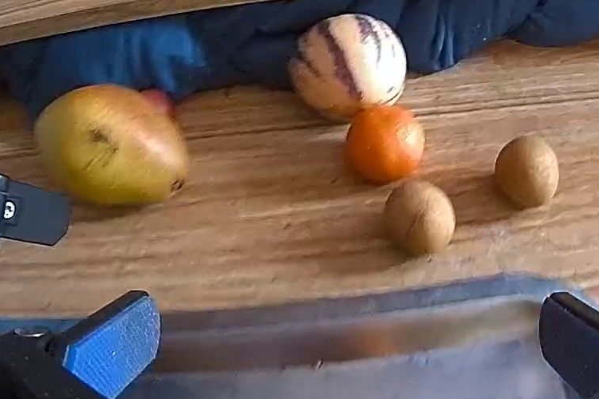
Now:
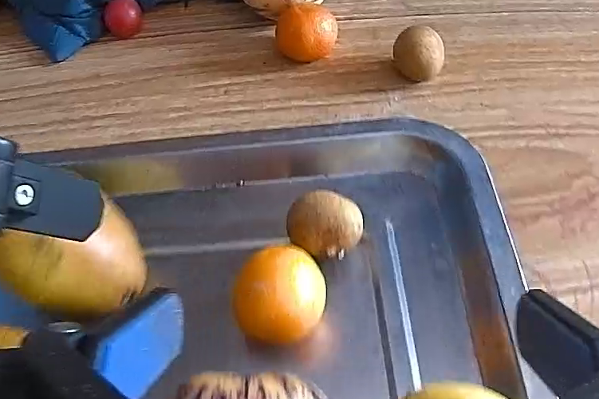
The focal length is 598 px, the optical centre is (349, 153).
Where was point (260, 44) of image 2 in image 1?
[325, 153]
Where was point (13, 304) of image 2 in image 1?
out of view
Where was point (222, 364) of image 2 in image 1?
out of view
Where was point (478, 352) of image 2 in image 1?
out of view
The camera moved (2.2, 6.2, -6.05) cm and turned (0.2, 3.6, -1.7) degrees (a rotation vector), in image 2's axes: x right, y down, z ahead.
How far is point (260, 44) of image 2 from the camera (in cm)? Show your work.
In image 1: (325, 153)
Lens distortion: small
Corrected for the turn = (325, 153) rotated by (-0.2, -3.6, 1.7) degrees = (287, 154)
Disparity in y = 154 − 44 = 110 px
Pixels from centre = 154 − 153 = 1 px
Depth = (focal length × move down − pixels from centre × move ahead) / disparity = (598 × 6.2 − 1 × (-6.05)) / 110 = (3707.6 − (-6.05)) / 110 = 3713.65 / 110 = 33.8 cm
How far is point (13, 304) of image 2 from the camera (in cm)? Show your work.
In image 1: out of view, so can't triangulate
Depth by eye ≈ 22.0 cm
